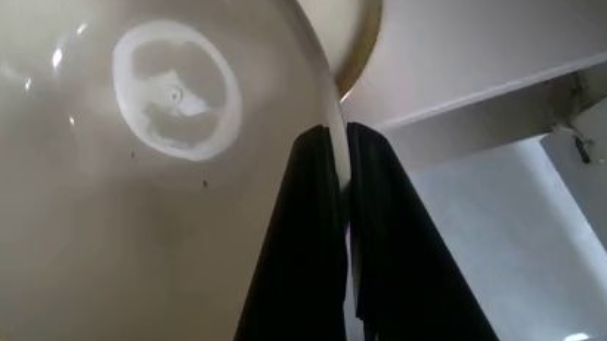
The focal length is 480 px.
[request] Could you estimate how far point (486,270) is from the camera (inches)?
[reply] Roughly 25.3 inches from the viewpoint.
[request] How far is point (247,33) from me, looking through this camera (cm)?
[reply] About 17.0 centimetres.
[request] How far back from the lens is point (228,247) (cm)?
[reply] About 18.5 centimetres.
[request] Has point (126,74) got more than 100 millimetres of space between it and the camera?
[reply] yes
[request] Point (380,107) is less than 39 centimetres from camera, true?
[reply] yes
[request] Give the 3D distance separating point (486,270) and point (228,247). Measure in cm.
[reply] About 54.1 centimetres apart.
